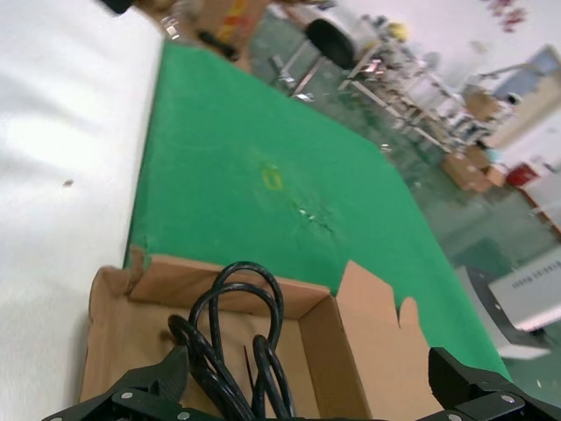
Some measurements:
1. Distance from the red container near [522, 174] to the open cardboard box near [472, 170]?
approx 213.7 cm
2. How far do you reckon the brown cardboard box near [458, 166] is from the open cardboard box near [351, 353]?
Close to 504.2 cm.
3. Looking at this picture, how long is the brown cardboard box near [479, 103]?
Estimated 43.0 cm.
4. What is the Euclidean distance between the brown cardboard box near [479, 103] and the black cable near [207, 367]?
They're about 535.5 cm apart.
